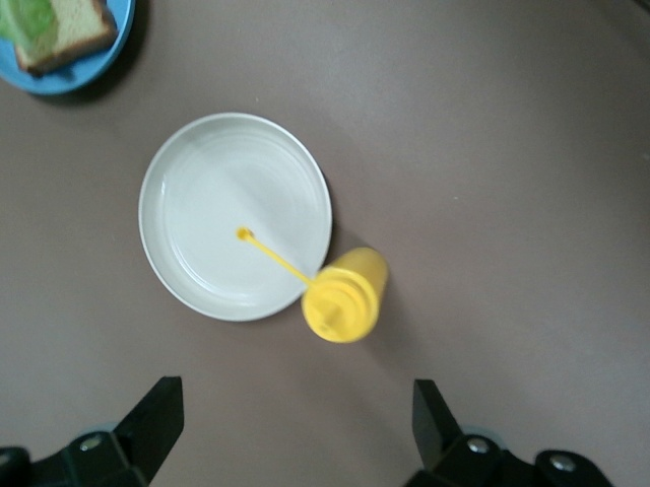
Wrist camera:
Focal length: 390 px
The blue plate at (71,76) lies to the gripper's left.
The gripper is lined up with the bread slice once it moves 23 cm to the left and 25 cm up.
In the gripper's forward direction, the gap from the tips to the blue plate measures 28 cm.
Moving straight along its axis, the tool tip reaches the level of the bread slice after 26 cm.
